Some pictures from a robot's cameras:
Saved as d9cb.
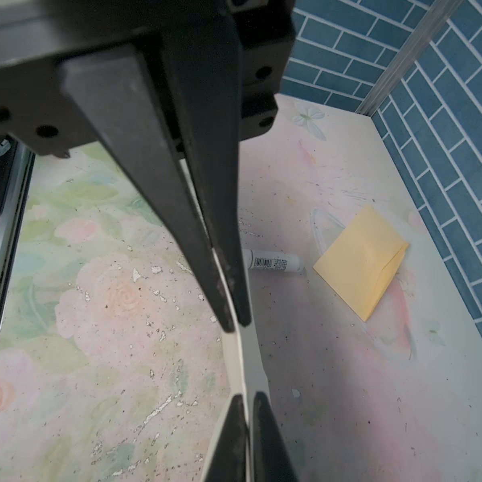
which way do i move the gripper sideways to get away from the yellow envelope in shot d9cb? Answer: left
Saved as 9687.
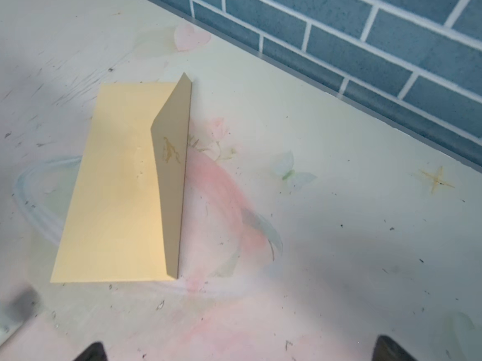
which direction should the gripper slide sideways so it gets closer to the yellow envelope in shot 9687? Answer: left
